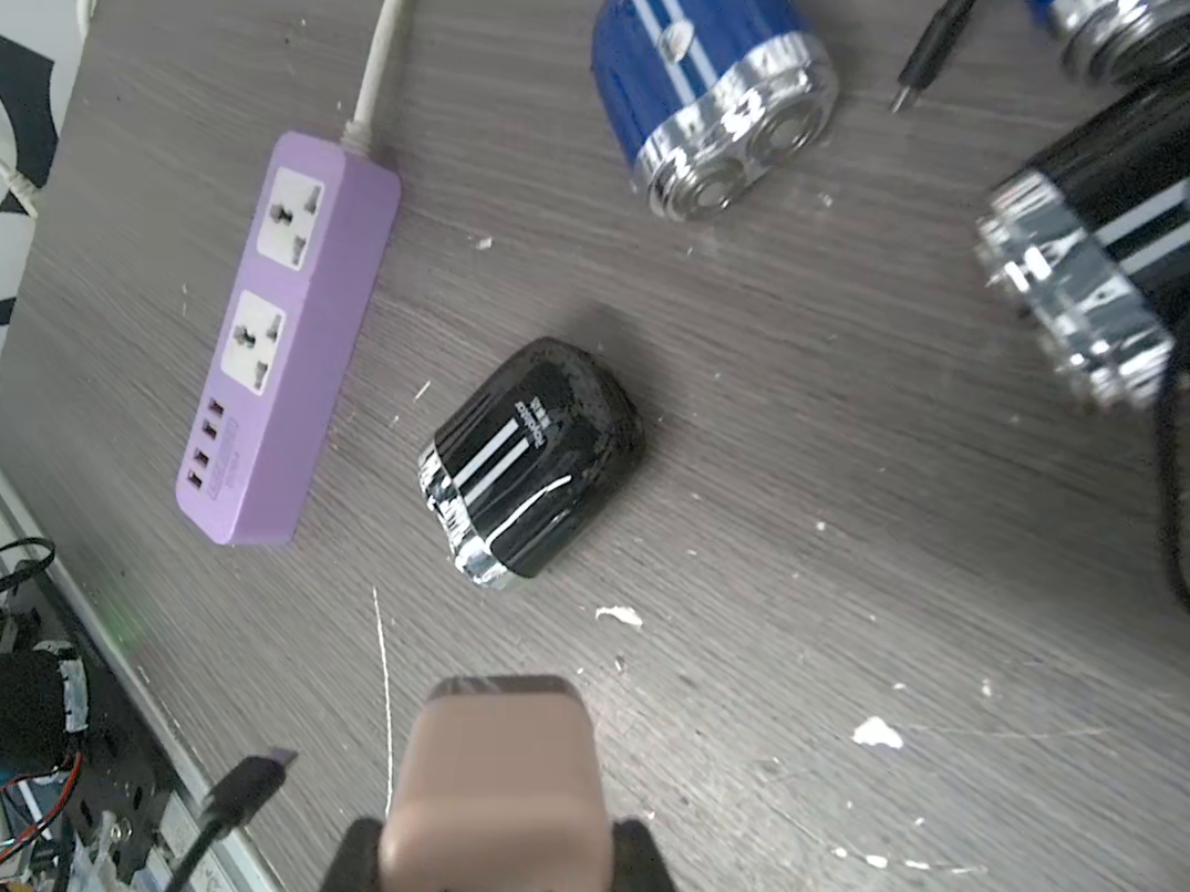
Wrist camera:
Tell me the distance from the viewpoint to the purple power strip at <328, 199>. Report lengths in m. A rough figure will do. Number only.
0.28
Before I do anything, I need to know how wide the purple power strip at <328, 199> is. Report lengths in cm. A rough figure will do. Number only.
6
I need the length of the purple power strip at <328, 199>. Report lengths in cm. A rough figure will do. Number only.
15
